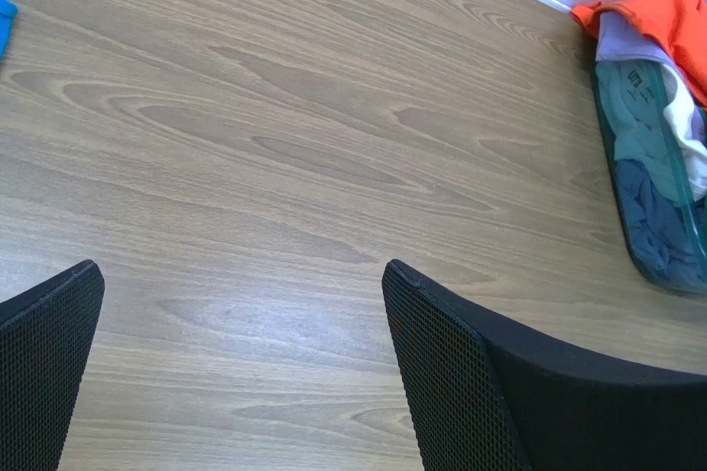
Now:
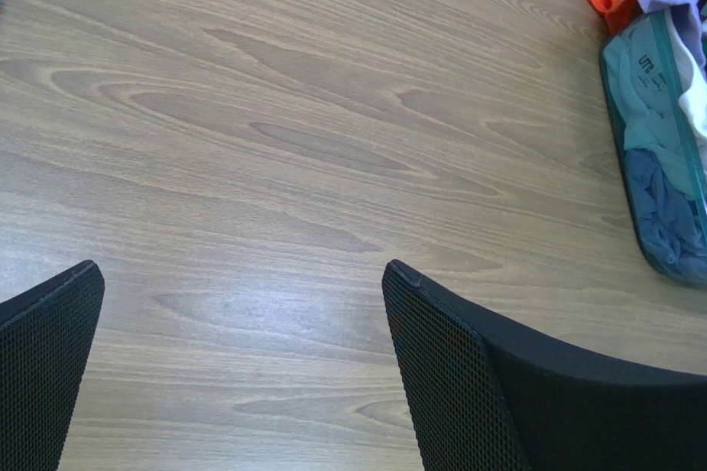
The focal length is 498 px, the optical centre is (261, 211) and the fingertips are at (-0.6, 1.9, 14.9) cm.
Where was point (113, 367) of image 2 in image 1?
[116, 370]
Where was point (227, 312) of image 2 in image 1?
[228, 318]
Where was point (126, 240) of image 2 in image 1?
[131, 247]
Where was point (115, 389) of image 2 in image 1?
[118, 391]
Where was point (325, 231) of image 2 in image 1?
[323, 242]
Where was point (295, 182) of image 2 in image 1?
[295, 194]
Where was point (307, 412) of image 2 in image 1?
[304, 418]
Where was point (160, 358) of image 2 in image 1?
[163, 362]
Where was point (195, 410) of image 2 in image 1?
[195, 414]
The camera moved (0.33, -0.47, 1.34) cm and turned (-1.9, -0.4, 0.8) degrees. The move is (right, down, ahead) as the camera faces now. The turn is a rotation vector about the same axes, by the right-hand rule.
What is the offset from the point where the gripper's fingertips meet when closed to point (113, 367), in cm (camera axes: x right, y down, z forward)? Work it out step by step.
Match in image 1: (116, 370)
Lens distortion: small
Without the rotation = (116, 370) rotated by (1.9, 0.4, -0.8) degrees = (123, 354)
Disparity in y = 354 - 367 = -13 px
Pixels from centre = 354 - 211 = 143 px
Depth = (focal length · move down - pixels from centre · move ahead) / disparity = (498 · (-0.47) - 143 · 1.34) / (-13) = (-234.06 - 191.62) / (-13) = -425.68 / (-13) = 32.7 cm
Right of the camera = (x - centre x) · depth / focal length = (113 - 261) · 32.7 / 498 = -9.7 cm
Down from the camera = (y - centre y) · depth / focal length = (367 - 211) · 32.7 / 498 = 10.2 cm
Offset = (right, down, depth) - fingertips = (-9.7, 10.2, 32.7) - (-0.6, 1.9, 14.9) = (-9.1, 8.3, 17.8) cm
Between the fingers? no
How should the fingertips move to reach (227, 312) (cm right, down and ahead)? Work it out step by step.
Match in image 1: (228, 318)
Lens distortion: small, but there's too little parallax to triangulate reliably
Estimated depth ≈ 36.2 cm
Right of the camera = (x - centre x) · depth / focal length = (227 - 261) · 36.2 / 498 = -2.5 cm
Down from the camera = (y - centre y) · depth / focal length = (312 - 211) · 36.2 / 498 = 7.3 cm
Offset = (right, down, depth) - fingertips = (-2.5, 7.3, 36.2) - (-0.6, 1.9, 14.9) = (-1.9, 5.4, 21.3) cm
Between the fingers? no
